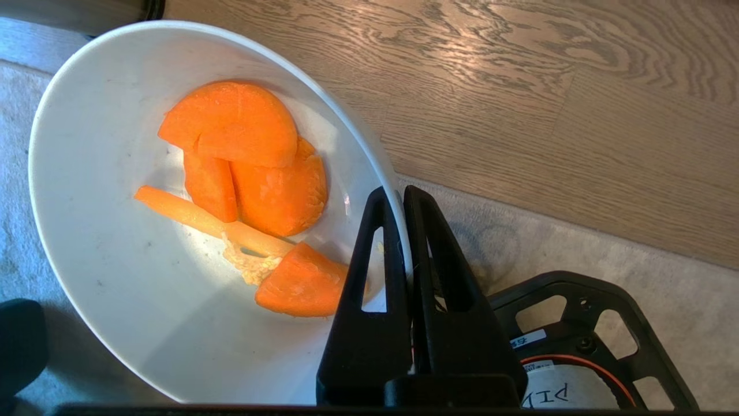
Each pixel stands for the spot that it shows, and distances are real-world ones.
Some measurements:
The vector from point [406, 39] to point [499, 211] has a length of 38.1 cm.
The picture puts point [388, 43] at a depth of 70.0 cm.
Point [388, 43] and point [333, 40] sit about 10.6 cm from each other.
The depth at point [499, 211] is 75.1 cm.
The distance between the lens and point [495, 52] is 68.1 cm.
